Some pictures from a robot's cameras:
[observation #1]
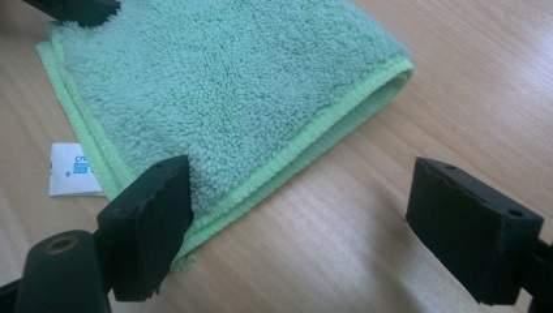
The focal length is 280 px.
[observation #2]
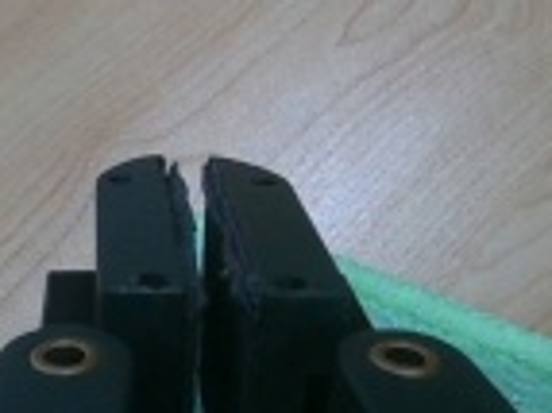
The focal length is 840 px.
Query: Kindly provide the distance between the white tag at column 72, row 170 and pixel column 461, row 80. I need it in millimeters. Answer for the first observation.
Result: 178 mm.
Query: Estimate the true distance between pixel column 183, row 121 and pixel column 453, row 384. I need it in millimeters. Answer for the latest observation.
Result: 100 mm.
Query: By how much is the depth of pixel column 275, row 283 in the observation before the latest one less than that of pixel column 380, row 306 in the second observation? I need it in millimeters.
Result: 58 mm.
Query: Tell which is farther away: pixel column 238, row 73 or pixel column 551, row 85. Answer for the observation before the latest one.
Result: Pixel column 551, row 85.
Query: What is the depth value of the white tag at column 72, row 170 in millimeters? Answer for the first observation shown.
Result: 111 mm.
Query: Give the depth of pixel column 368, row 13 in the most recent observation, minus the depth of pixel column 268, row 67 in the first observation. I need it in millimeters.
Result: 83 mm.
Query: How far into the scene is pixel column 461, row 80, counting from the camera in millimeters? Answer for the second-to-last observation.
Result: 137 mm.
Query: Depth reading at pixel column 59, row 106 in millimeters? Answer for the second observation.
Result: 163 mm.
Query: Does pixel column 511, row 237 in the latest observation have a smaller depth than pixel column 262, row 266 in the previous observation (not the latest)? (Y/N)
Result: N.
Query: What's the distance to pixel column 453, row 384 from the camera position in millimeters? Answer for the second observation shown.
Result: 77 mm.
